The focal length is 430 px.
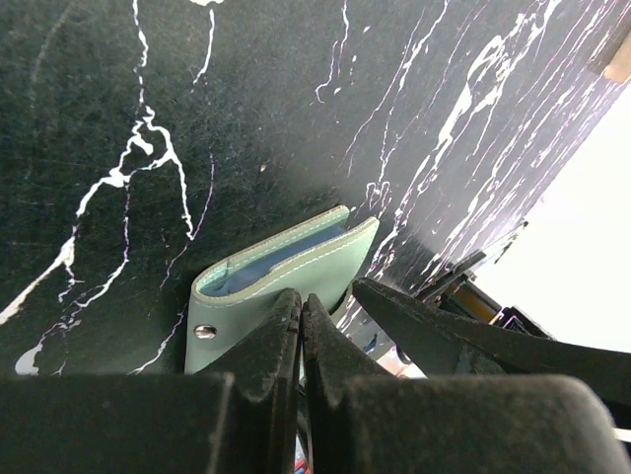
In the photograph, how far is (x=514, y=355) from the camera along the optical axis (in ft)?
0.501

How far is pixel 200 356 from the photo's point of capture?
0.141 meters

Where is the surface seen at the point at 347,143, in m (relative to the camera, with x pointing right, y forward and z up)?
(0.010, 0.139, 0.030)

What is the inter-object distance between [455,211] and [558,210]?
18.22 inches

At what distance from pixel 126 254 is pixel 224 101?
0.042 meters

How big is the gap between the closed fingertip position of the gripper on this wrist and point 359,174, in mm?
49

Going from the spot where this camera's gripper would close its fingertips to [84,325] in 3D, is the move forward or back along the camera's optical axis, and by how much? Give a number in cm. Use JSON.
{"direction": "back", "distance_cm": 4.6}

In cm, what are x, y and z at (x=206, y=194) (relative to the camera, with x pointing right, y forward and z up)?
(-2.7, 10.5, 1.1)

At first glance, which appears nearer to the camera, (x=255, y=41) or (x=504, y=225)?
(x=255, y=41)

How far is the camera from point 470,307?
0.490 metres

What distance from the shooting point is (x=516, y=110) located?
0.844 feet

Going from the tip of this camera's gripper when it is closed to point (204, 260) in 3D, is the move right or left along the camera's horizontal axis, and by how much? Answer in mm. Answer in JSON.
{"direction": "left", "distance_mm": 26}

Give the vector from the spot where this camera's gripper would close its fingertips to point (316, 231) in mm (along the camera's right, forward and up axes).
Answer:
(6, 8, 21)

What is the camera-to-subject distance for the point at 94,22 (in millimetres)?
63

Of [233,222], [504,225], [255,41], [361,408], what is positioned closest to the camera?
[361,408]

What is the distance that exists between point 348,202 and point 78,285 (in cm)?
10.3

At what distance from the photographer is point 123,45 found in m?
0.068

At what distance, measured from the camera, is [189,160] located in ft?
0.309

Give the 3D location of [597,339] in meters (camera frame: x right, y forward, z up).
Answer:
(0.451, 0.682, -0.163)

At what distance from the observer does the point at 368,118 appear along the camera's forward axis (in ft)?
0.455

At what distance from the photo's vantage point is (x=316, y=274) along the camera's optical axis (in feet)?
0.499

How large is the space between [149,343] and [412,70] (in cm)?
12.0

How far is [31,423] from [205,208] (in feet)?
0.265

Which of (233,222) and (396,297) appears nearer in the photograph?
(233,222)

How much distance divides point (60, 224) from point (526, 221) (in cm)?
75.1

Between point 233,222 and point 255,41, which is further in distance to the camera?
point 233,222

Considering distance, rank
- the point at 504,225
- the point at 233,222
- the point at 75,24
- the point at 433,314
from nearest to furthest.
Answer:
the point at 75,24, the point at 233,222, the point at 433,314, the point at 504,225
